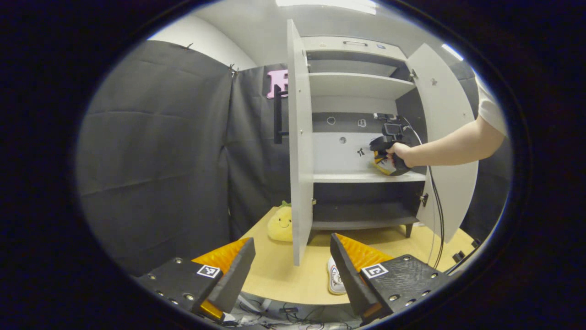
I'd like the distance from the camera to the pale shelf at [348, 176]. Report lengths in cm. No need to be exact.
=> 50cm
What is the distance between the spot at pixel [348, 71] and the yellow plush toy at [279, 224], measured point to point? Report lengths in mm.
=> 958mm
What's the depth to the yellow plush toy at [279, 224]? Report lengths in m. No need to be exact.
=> 0.56m
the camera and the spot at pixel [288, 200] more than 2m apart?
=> no
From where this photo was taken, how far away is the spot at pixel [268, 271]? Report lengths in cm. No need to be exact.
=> 36cm
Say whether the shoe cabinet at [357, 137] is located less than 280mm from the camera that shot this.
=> no
